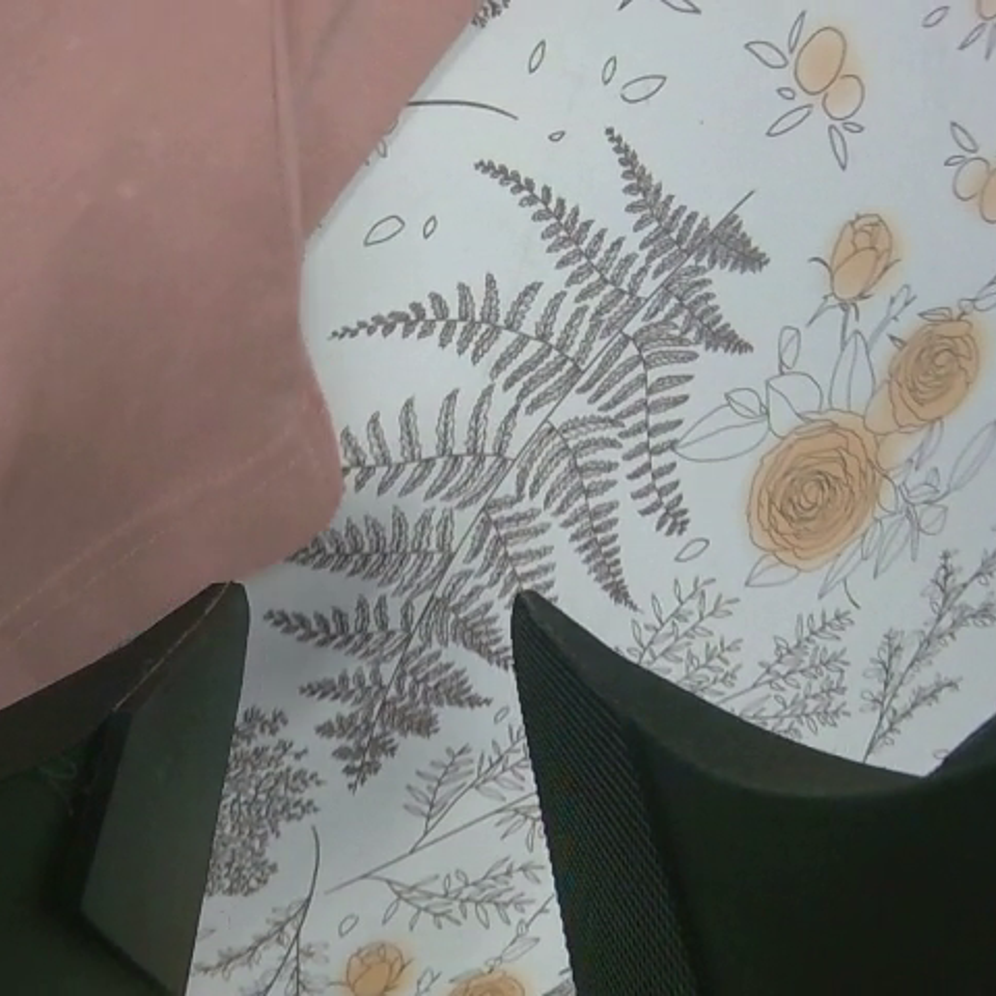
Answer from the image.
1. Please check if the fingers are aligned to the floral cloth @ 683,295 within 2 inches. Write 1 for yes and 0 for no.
0
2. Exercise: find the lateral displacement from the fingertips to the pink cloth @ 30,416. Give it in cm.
6.0 centimeters to the left.
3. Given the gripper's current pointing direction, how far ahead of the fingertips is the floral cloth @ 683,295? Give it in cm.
Around 6.8 centimeters.
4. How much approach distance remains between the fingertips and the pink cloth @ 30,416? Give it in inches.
Around 0.8 inches.
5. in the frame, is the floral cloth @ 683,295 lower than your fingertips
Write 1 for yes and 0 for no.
0.
